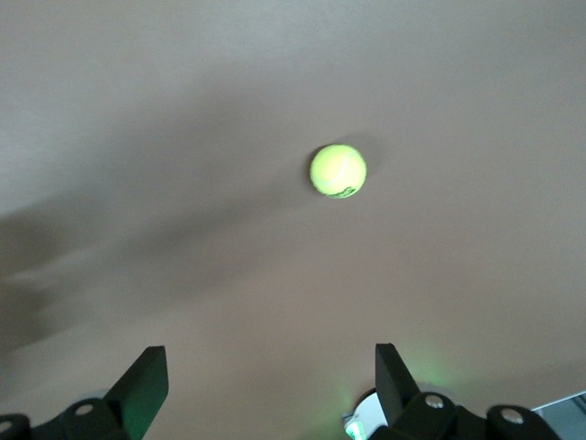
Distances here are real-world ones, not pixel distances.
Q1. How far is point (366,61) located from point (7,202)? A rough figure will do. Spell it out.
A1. Four hundred eighty-eight millimetres.

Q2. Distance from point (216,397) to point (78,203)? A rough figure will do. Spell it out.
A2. Four hundred twenty-two millimetres.

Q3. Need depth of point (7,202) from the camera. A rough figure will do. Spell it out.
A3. Four hundred fifty-three millimetres.

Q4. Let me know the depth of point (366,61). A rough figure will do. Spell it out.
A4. Four hundred twenty-eight millimetres.

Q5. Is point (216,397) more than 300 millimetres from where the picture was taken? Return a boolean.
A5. True

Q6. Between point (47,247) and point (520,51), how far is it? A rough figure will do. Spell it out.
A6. Six hundred seventy-seven millimetres.

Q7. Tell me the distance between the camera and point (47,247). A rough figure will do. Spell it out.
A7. Four hundred eighty-seven millimetres.

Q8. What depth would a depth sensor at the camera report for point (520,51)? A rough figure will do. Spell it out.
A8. Four hundred forty-one millimetres.

